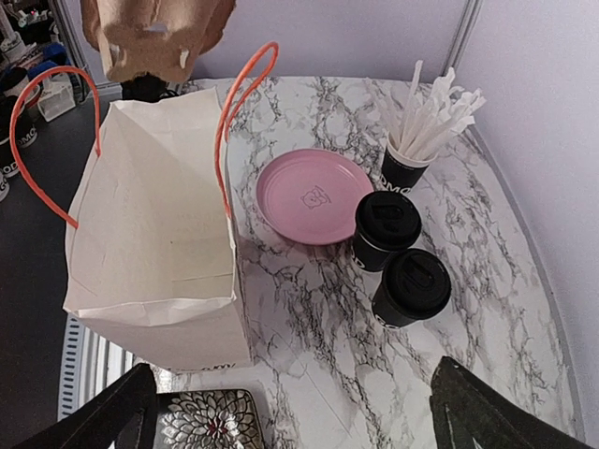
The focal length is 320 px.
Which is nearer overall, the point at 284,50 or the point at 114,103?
the point at 114,103

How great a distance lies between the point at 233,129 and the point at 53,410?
61.1cm

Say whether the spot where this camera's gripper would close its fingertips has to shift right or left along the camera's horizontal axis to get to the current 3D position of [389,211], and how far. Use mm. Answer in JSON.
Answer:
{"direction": "right", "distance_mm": 122}

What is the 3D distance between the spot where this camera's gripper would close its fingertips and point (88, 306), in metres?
0.180

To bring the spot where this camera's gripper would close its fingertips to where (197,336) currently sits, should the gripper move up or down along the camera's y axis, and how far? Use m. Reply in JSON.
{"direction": "down", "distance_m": 0.035}

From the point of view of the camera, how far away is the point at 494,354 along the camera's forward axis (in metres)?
0.409

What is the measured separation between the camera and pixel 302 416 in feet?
1.194

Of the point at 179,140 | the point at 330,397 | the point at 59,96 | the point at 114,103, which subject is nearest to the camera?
the point at 114,103

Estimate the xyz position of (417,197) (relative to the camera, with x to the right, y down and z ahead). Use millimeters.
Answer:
(232, -45, 565)

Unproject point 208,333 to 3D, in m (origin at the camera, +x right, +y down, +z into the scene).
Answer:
(-0.062, 0.083, 0.226)

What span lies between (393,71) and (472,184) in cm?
42.6

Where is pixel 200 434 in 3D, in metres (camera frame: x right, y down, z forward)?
(-0.114, 0.266, 0.334)

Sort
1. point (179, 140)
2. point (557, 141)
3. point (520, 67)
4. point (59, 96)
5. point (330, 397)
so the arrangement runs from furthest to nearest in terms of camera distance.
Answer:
point (59, 96)
point (520, 67)
point (557, 141)
point (330, 397)
point (179, 140)

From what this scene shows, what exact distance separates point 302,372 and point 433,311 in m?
0.188

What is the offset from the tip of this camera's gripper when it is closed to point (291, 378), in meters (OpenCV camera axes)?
(-0.002, 0.153, 0.298)

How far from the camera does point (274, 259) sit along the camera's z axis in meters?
0.486

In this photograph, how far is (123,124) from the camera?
0.953ft

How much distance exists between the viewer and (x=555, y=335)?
41.9 centimetres

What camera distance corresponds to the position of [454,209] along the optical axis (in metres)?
0.556

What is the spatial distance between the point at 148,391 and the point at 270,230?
1.410ft

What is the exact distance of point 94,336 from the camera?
0.401 m

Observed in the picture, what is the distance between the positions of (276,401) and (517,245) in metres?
0.512

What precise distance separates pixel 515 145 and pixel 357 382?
0.587 m

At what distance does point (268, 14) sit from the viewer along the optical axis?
2.158 ft

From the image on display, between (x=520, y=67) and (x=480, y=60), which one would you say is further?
(x=480, y=60)

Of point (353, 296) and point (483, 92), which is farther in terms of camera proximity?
point (483, 92)

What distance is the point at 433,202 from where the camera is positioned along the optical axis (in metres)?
0.562
